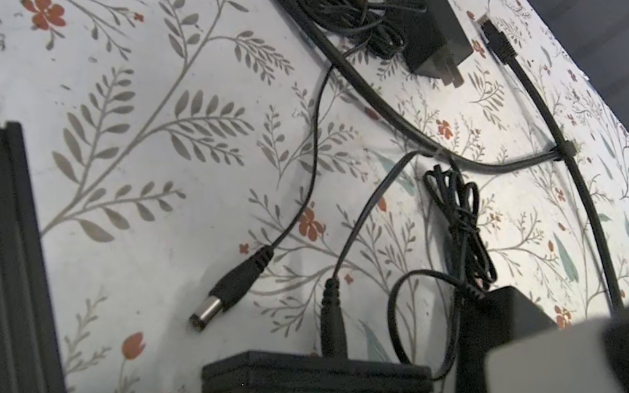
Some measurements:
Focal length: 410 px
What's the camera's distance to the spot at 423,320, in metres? about 0.180 m
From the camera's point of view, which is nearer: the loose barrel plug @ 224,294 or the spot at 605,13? the loose barrel plug @ 224,294
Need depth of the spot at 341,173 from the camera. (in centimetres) about 19.0 cm
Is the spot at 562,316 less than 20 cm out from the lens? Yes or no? no
